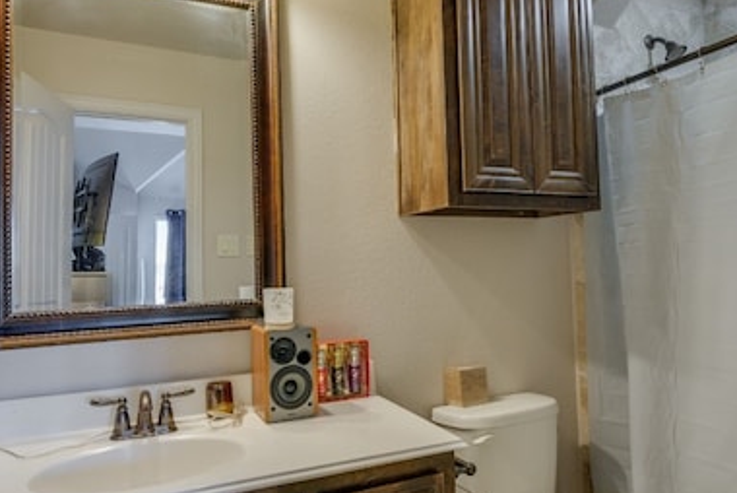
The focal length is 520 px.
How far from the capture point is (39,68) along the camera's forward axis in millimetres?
1308

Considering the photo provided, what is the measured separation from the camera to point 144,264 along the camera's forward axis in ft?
4.52

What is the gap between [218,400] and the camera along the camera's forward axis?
1359mm

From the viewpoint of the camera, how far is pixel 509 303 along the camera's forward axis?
1.85 metres

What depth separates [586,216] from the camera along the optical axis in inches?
77.8

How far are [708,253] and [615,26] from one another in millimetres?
1109

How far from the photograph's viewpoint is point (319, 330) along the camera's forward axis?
156 cm

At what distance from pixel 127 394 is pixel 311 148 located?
2.77ft

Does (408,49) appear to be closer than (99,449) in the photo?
No

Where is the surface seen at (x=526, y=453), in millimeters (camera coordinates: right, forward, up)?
(511, 1651, -670)

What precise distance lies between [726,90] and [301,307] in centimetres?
140

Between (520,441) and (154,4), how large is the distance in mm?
1676

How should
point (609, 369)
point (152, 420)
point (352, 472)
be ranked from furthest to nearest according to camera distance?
1. point (609, 369)
2. point (152, 420)
3. point (352, 472)

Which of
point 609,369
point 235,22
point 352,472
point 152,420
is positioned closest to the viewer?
point 352,472

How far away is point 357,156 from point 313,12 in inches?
17.6

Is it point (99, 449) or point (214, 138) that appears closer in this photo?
point (99, 449)

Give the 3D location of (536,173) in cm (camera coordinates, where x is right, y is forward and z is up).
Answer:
(50, 156, 21)

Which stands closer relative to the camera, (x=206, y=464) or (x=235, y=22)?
(x=206, y=464)

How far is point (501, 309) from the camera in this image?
184cm

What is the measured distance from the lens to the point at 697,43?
2.43 metres

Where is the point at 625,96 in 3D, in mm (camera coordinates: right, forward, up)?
(902, 1844, 524)

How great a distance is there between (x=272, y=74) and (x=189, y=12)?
0.89 ft

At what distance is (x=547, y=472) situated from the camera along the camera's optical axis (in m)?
1.69
